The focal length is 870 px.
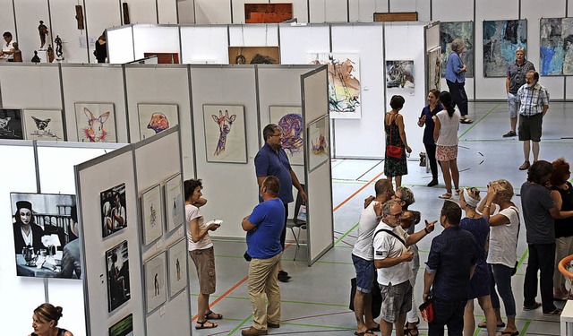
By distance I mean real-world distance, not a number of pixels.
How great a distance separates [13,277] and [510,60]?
17128 millimetres

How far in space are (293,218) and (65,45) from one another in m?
16.9

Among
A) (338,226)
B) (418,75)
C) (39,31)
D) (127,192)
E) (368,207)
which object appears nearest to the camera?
(127,192)

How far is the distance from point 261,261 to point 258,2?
16665 millimetres

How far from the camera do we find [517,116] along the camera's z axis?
18.2 meters

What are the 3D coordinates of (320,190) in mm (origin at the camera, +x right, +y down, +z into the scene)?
(479, 311, 12109)

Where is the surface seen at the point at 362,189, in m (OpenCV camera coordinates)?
(1.31, 0.37, 15.14)

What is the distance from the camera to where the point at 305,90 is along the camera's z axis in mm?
11484

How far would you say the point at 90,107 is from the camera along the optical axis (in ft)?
44.1

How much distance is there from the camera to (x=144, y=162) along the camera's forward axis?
300 inches

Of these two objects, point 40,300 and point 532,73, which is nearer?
point 40,300

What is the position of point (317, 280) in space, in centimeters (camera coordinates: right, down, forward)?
(39, 141, 1102)

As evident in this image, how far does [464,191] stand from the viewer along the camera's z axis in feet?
27.4

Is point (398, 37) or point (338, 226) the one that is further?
point (398, 37)

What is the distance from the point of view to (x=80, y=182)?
6660mm

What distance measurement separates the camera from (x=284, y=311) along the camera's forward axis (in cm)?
1000

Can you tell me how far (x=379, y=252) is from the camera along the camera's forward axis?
7969 millimetres

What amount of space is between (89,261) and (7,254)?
1.08 meters

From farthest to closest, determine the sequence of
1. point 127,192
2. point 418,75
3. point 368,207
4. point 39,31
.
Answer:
point 39,31 → point 418,75 → point 368,207 → point 127,192

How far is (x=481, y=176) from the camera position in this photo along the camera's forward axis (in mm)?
15344

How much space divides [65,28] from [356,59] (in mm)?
13200

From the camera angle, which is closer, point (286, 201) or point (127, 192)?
point (127, 192)

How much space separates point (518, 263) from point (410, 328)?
106 inches
